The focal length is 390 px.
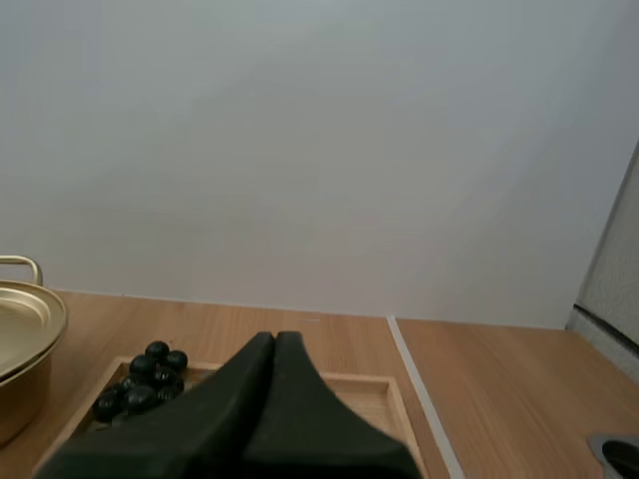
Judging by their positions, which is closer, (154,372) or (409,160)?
(154,372)

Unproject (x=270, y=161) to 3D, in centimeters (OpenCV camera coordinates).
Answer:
(-5.9, -9.4, 44.3)

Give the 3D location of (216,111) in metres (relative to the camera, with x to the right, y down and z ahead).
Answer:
(-0.115, -0.144, 0.419)

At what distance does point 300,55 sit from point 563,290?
457 millimetres

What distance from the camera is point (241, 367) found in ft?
0.286

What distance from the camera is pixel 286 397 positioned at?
74 millimetres

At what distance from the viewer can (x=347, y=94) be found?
1.376ft

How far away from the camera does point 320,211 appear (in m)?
0.467

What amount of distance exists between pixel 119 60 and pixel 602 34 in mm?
511

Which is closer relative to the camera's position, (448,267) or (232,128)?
(232,128)

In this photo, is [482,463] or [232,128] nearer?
[482,463]

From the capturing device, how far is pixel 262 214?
0.465m

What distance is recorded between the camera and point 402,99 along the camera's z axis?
42.4cm

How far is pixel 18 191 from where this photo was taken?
44.0 centimetres

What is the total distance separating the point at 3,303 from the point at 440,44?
1.592 feet

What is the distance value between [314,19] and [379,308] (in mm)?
352

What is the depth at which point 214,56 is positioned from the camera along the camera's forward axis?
1.307ft

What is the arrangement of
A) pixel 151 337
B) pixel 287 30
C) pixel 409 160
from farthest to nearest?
pixel 409 160 > pixel 151 337 > pixel 287 30

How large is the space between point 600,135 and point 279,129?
1.236ft

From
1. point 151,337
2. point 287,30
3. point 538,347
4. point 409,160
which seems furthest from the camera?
point 538,347

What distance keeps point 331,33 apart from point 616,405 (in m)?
0.490

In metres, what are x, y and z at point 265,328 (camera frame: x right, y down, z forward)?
(-0.068, 0.103, 0.464)

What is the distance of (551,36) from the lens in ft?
1.342
